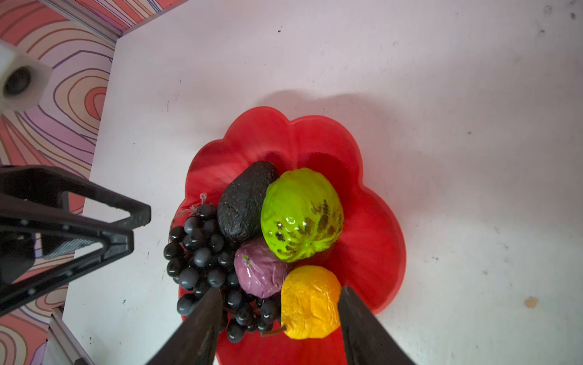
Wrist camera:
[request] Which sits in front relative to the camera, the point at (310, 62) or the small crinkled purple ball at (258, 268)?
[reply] The small crinkled purple ball at (258, 268), it seems.
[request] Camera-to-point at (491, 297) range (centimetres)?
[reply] Around 15.0 cm.
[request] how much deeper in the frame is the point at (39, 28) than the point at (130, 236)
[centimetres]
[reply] 35.8 cm.
